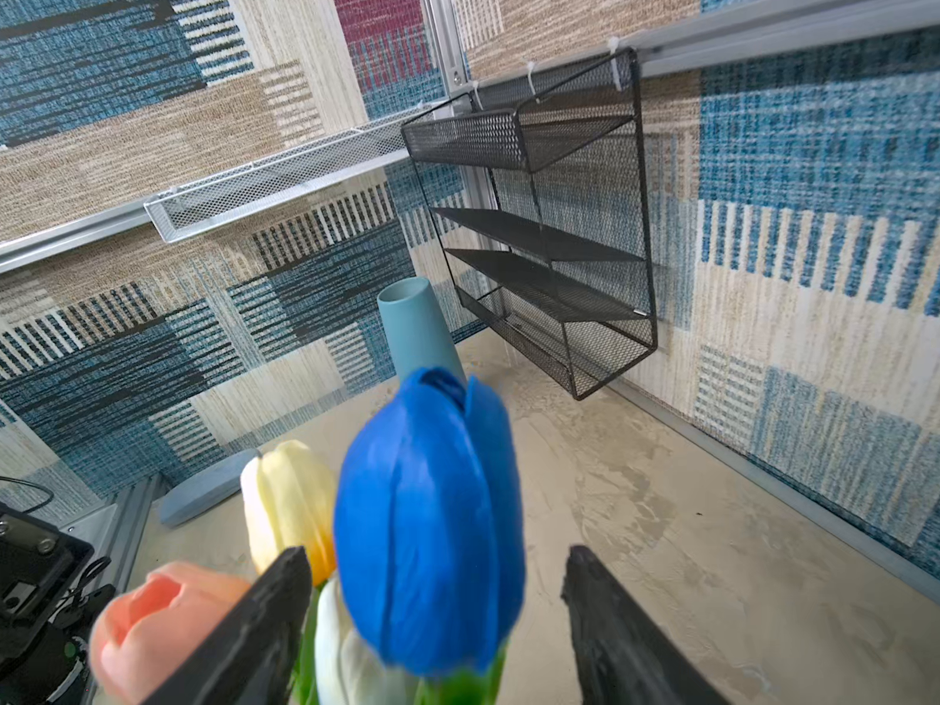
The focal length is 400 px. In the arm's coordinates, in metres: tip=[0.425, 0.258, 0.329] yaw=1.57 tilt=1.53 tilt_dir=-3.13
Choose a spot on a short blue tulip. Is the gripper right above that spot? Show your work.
Short blue tulip: at (428, 522)
Spot straight below the gripper: (431, 574)
Offset right in the image ~ 0.004 m
Offset up in the image ~ -0.003 m
Image right, in the arm's axes = (cos(yaw), sin(yaw)) = (cos(1.57), sin(1.57)) = (0.001, 1.000)
Image up, in the arm's axes = (-sin(yaw), cos(yaw)) = (-1.000, 0.001)
Move = offset right * image right + offset up * image up = 0.004 * (0.001, 1.000) + (-0.003) * (-1.000, 0.001) = (0.003, 0.004) m
Goal = tip + move = (0.425, 0.258) + (0.003, 0.004) = (0.428, 0.262) m
Distance to move = sqrt(0.003**2 + 0.004**2) = 0.005 m
Lined up (within 0.02 m)? 0.005 < 0.02, so yes
